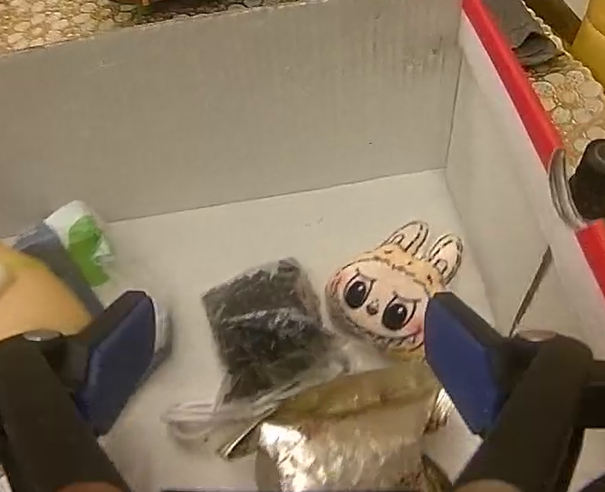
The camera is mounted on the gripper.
- Determine the additional camera distance of the spot at <293, 231> over the spot at <366, 265>.
[1] 4.3 centimetres [2] 8.4 centimetres
- [1]
- Determine the additional camera distance of the spot at <420, 121> over the spot at <337, 467>.
[1] 6.1 centimetres [2] 8.7 centimetres [3] 17.5 centimetres [4] 12.3 centimetres
- [2]
- Give me the range from the camera to the spot at <424, 84>.
[1] 27.2 centimetres [2] 55.2 centimetres
- [1]
